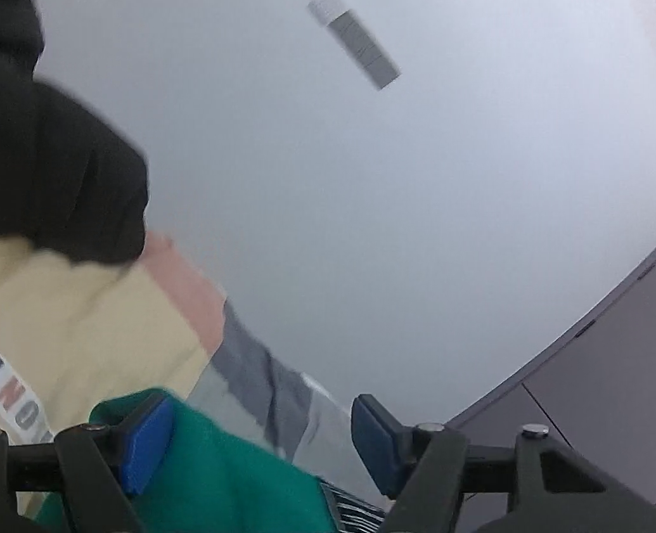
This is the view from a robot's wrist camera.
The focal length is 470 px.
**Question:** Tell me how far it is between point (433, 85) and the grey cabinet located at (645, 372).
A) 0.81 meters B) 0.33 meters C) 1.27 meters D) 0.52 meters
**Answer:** C

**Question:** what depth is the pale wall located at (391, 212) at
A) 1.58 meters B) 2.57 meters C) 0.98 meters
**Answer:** A

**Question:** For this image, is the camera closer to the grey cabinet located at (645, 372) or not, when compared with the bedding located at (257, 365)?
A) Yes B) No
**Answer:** B

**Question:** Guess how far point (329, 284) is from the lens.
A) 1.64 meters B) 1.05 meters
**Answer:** A

